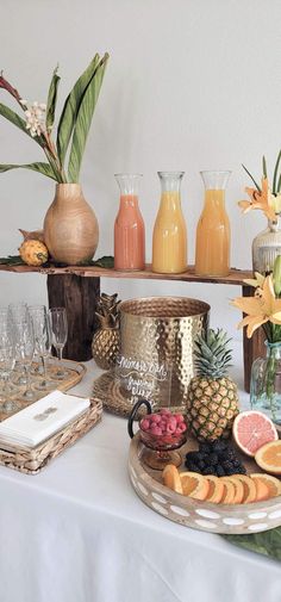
**Question:** How far does the carafe with pink juice located at (129,225) lie from the point of view of this shot? Answer in m.
**Answer:** Somewhere near 1.92m.

**Question:** How far back from the lens is the gold hammered ice bucket located at (162,337)? Answer in m.
**Answer:** About 1.68m from the camera.

**Question:** The pineapple located at (211,389) and the champagne flute located at (25,352): which is further from the camera?
**Answer:** the champagne flute

